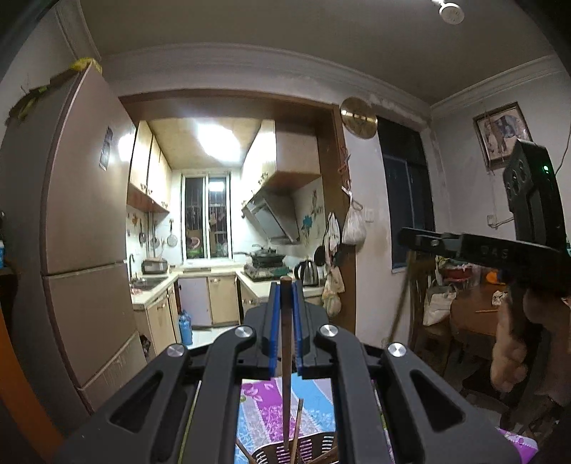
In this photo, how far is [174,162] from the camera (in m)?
2.720

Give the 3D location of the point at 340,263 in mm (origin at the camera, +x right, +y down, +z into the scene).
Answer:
(365, 183, 1423)

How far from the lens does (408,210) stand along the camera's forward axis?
5.597ft

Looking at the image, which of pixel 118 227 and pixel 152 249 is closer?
pixel 118 227

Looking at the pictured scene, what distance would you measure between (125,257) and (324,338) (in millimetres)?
1083

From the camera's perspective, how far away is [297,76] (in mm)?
1301

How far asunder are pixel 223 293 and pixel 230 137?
1.920 meters

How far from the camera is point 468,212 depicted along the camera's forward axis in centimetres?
158.6

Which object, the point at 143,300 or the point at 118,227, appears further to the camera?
the point at 143,300

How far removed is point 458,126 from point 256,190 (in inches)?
87.81

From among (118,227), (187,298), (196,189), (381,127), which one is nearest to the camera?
(118,227)

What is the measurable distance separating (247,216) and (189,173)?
118.3 cm

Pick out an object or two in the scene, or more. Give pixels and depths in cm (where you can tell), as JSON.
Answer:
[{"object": "kitchen", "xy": [214, 257], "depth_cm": 328.4}, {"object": "brown chopstick", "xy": [286, 357]}, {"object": "wooden dining table", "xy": [475, 314]}, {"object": "slotted utensil holder", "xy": [314, 452]}]

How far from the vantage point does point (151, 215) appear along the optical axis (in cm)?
274.7

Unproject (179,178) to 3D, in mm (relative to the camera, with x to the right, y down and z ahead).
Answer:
(-1638, -884, 3018)

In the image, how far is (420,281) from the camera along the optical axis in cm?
155.8

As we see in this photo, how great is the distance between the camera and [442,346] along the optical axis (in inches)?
47.97

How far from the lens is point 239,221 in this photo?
3.327m
